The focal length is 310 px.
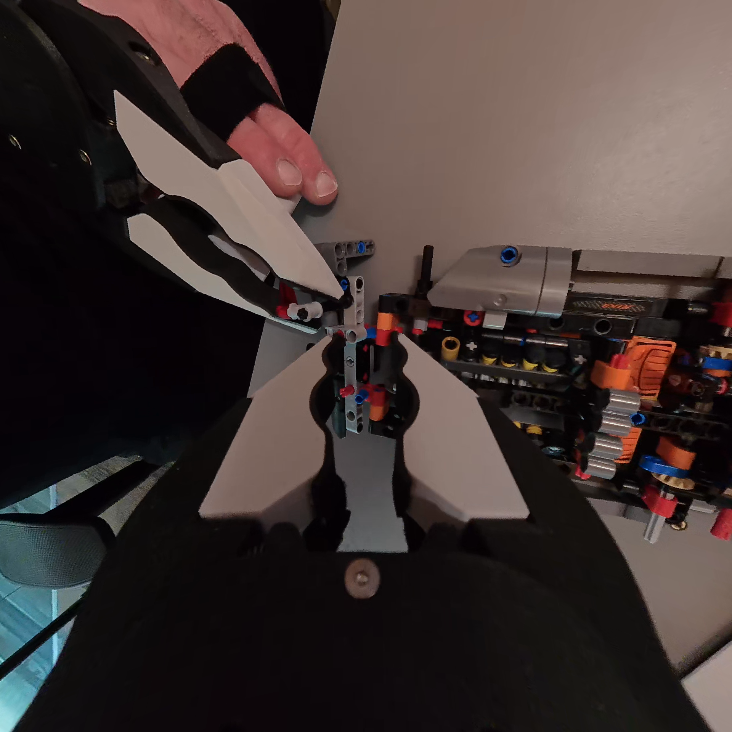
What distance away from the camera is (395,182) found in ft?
0.501

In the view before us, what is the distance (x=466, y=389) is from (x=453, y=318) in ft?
0.158

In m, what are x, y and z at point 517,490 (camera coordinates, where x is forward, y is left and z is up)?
(0.068, -0.033, -0.027)

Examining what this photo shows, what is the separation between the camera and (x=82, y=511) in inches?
16.72

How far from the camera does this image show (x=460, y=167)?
0.469ft

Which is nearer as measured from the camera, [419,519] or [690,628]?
[419,519]

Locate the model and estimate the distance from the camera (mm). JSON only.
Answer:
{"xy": [554, 376], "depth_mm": 125}

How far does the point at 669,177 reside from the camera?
0.122m

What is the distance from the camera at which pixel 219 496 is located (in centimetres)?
6.6

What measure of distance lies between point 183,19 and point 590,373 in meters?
0.216

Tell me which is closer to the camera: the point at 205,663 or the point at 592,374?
the point at 205,663

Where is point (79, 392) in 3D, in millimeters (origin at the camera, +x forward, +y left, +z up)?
(266, 248, -23)

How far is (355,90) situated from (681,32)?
0.411 ft

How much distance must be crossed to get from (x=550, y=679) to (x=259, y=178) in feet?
0.504

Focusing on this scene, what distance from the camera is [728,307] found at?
0.107 metres

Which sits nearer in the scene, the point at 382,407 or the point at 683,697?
the point at 683,697

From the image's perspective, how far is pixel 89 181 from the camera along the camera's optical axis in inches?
5.12

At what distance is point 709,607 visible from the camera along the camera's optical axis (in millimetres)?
159
